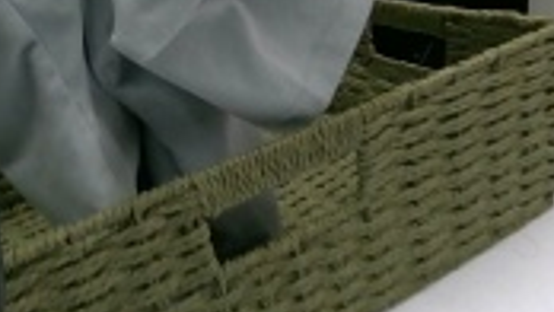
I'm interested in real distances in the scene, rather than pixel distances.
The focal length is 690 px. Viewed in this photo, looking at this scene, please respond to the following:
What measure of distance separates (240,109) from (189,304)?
0.276 ft

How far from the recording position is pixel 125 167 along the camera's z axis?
0.940 ft

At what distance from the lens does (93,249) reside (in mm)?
259

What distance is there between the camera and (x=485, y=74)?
351 mm

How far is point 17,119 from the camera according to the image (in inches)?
10.64

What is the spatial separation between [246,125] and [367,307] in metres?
0.12

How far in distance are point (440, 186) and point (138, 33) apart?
7.24 inches

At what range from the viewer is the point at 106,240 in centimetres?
26.0

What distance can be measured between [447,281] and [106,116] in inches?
8.19

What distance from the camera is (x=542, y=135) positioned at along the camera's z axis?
394 millimetres

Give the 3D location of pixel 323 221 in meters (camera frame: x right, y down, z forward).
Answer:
(0.021, 0.030, 0.319)

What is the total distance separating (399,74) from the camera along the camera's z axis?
499 mm

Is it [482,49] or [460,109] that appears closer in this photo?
[460,109]

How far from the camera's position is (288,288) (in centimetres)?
32.0

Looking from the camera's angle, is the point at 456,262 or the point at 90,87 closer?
the point at 90,87

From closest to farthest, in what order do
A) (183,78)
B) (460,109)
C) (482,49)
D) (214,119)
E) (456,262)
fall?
(183,78)
(214,119)
(460,109)
(456,262)
(482,49)

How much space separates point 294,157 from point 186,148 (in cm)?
4.7

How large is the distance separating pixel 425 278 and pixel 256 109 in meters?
0.15

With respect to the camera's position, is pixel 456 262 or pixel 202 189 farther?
pixel 456 262

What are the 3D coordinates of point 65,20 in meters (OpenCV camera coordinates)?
(-0.081, -0.052, 0.261)

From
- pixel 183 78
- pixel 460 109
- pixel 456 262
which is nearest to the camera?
pixel 183 78

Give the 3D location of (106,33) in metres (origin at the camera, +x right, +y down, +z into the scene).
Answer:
(-0.067, -0.048, 0.269)

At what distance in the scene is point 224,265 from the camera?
29.8 centimetres
